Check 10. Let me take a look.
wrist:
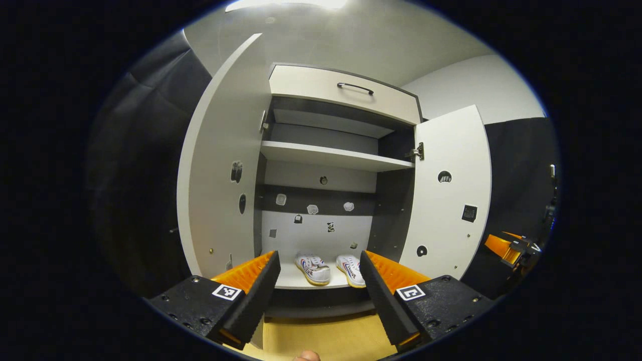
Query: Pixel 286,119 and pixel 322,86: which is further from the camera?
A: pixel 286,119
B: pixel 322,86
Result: A
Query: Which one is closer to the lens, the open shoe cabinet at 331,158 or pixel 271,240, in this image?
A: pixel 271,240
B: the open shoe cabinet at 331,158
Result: B
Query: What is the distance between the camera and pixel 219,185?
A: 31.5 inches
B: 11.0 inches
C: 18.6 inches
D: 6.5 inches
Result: D
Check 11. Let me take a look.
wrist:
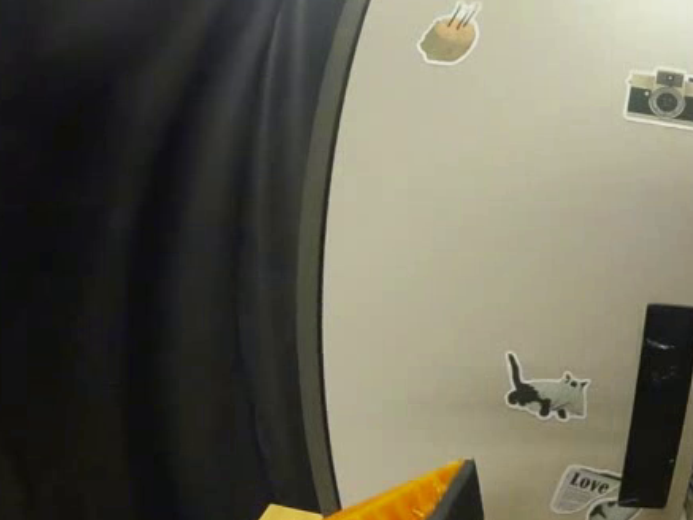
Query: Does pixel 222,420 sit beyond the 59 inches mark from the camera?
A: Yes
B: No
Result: B
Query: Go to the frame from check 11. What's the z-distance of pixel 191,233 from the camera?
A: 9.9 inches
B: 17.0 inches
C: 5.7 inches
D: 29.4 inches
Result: D
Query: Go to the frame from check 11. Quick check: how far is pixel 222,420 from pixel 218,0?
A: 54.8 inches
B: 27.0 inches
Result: B
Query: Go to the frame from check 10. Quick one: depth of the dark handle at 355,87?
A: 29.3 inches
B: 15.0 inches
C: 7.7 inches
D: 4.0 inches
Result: B
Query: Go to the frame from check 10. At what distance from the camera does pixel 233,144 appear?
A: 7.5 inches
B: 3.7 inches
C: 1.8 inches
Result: A
